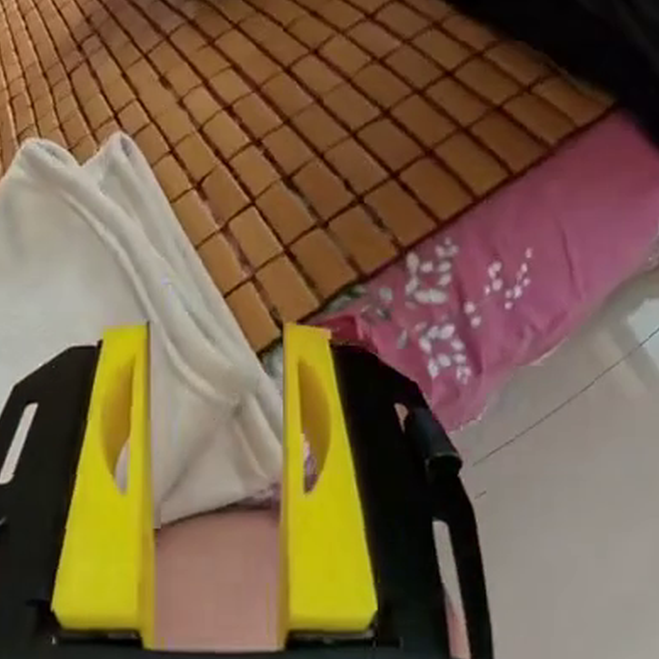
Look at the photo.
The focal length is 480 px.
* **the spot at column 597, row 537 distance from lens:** 650 millimeters
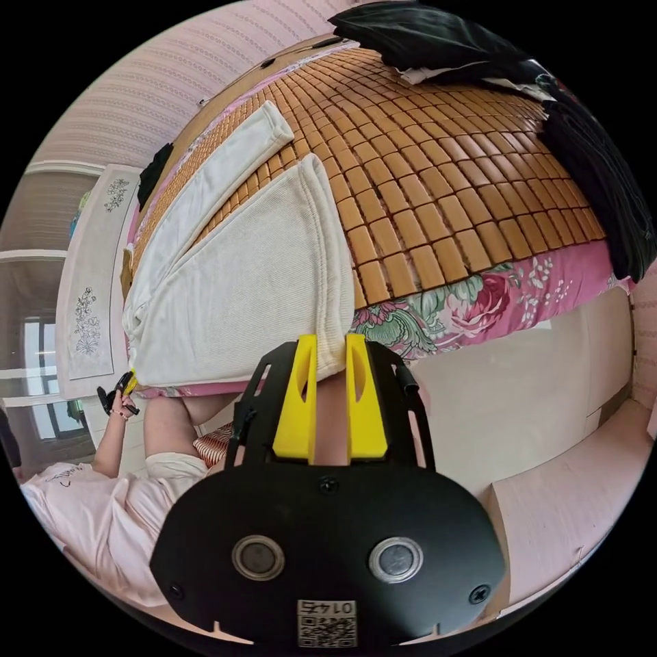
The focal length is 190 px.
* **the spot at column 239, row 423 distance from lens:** 67 millimeters
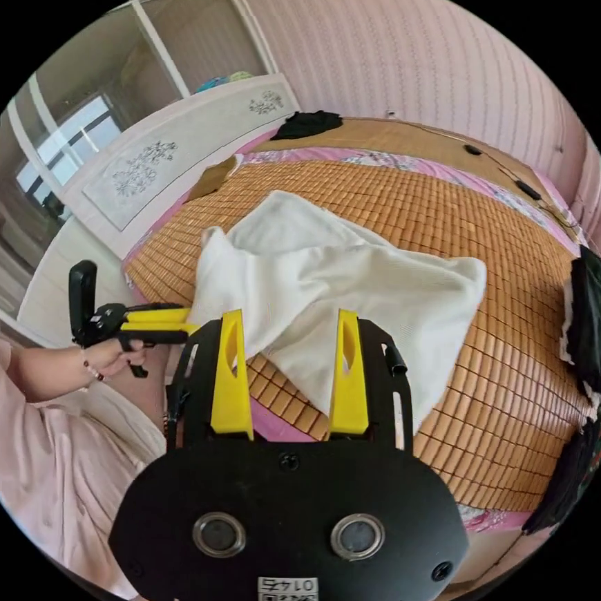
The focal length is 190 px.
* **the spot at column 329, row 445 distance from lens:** 46 millimeters
